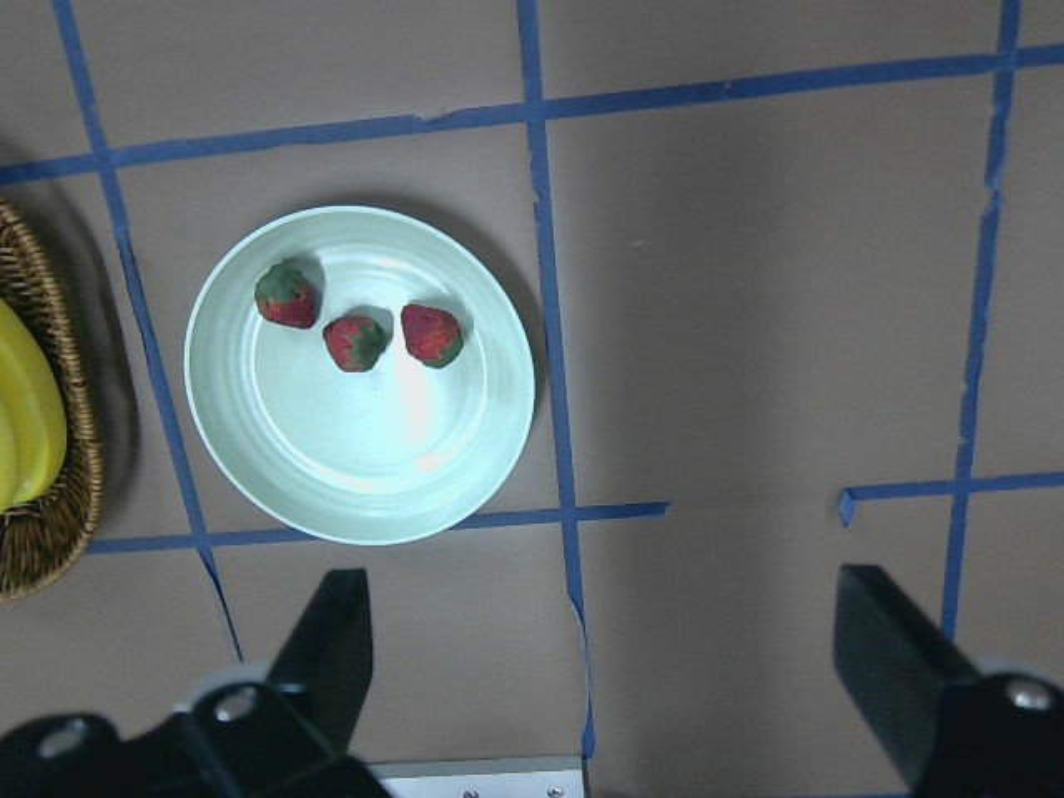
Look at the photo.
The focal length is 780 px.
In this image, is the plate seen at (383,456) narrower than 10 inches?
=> yes
